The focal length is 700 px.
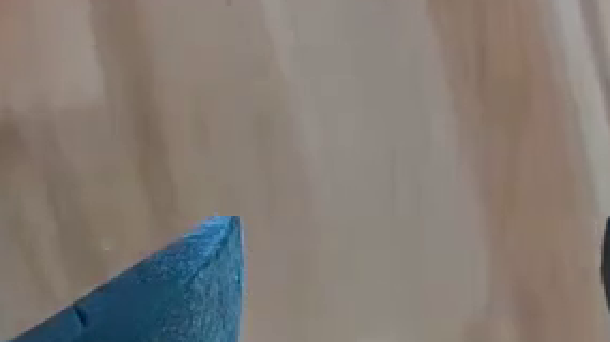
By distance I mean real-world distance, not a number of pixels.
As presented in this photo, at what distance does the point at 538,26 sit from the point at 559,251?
0.212ft

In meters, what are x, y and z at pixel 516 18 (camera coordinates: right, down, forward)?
(0.060, -0.043, 0.191)

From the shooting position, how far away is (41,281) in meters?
0.186

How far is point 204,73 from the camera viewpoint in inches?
7.29

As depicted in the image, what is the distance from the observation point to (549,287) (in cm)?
19.7

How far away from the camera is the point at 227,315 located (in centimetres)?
10.0

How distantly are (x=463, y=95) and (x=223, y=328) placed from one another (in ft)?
0.381

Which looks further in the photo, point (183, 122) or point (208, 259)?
point (183, 122)

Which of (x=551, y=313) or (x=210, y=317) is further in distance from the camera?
(x=551, y=313)

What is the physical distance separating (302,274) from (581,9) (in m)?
0.108

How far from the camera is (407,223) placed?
193 mm

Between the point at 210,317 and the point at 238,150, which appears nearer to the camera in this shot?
the point at 210,317

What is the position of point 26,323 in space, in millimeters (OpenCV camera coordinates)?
(-70, 39, 187)

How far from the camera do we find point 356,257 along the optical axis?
0.192 m

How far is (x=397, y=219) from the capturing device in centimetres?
19.2

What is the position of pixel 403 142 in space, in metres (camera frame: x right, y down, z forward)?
(0.027, -0.008, 0.191)

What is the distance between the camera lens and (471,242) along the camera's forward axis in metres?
0.194

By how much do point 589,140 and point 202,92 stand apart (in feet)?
0.360

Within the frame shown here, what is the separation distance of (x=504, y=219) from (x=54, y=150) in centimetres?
12.2

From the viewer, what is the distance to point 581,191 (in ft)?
0.643

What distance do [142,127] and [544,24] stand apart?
11.4cm
